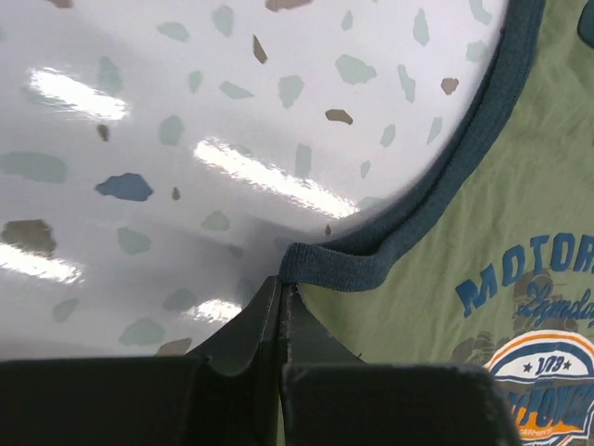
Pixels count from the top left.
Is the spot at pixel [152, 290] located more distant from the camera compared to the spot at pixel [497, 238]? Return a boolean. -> false
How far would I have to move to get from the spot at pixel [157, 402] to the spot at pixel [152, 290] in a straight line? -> roughly 14.0 centimeters
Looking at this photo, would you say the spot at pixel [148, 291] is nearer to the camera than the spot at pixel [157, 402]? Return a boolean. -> false
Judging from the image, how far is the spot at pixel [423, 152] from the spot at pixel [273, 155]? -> roughly 8.4 centimeters
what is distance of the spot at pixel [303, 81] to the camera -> roughly 16.4 centimeters
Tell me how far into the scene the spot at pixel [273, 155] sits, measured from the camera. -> roughly 16.6 centimeters
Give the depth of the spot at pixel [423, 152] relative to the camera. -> roughly 19.5 centimeters
